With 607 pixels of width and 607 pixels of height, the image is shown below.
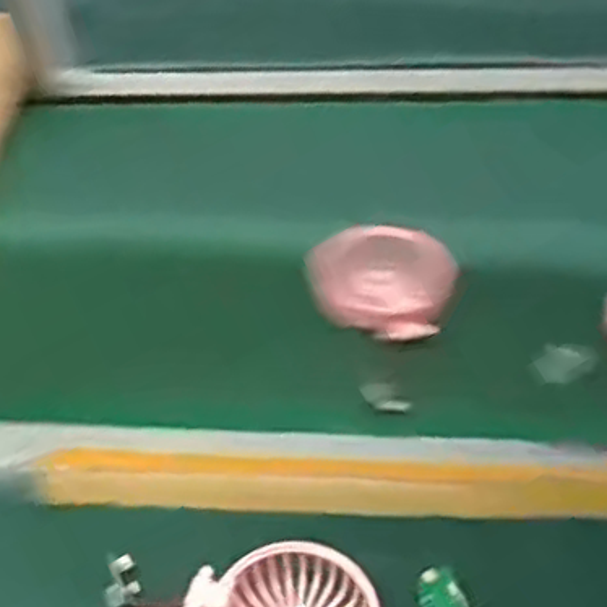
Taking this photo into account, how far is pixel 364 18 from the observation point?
1584 mm

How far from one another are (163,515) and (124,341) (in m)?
0.206

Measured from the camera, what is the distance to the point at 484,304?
88.6cm

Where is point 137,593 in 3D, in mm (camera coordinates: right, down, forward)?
(-95, 165, 558)

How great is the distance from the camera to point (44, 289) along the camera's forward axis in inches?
30.25

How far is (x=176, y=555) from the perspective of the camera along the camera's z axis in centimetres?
59.0

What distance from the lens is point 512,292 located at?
870mm

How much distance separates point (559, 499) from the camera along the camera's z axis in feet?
1.938

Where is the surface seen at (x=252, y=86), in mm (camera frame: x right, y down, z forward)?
(-50, -210, 968)

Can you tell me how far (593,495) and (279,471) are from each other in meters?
0.187

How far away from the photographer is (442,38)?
1.559 metres

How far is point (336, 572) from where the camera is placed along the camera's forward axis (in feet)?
1.791

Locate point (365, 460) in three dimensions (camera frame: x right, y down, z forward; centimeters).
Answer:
(3.8, 9.7, 61.2)

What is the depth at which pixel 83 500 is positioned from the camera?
1.996 ft

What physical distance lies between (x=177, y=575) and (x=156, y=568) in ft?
0.044

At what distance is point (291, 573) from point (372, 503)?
75 millimetres
